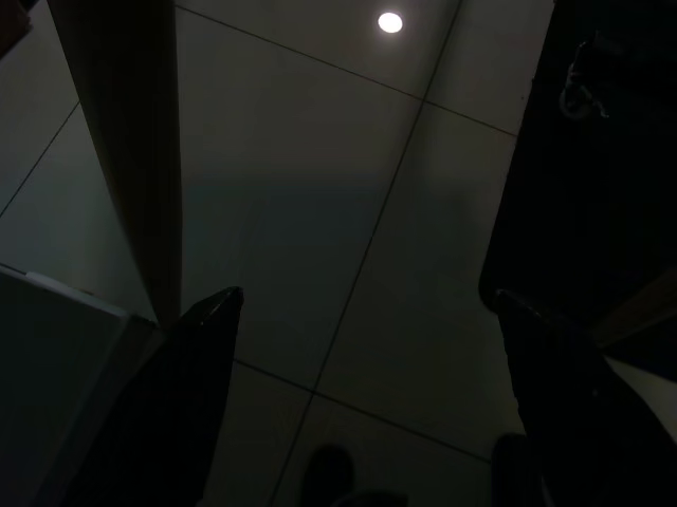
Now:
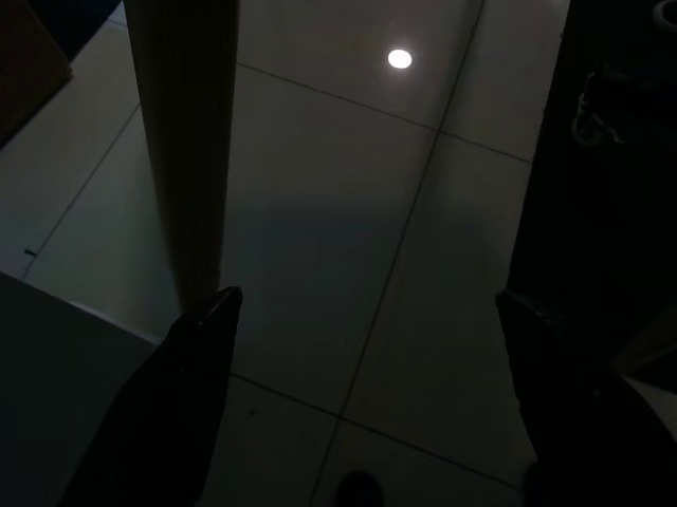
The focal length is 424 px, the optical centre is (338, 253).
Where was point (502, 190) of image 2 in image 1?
[486, 164]
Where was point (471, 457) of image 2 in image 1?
[443, 432]
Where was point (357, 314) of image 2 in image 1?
[333, 288]
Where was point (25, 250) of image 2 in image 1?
out of view
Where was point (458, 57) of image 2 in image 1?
[447, 22]
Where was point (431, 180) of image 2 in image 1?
[413, 151]
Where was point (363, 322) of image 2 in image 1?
[339, 296]
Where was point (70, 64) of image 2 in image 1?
[28, 13]
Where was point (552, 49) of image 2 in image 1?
[545, 16]
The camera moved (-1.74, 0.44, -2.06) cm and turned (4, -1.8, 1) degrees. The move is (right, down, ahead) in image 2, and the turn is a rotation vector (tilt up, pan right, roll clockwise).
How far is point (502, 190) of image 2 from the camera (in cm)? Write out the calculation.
Match in image 1: (486, 164)
Lens distortion: small
Without the rotation = (486, 164) rotated by (-4, 1.8, -1) degrees = (498, 191)
Parallax in x = 498 - 502 = -4 px, too small to triangulate
Estimated depth ≈ 86.1 cm
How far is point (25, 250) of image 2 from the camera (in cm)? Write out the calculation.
Match in image 1: out of view, so can't triangulate
Estimated depth ≈ 76.2 cm
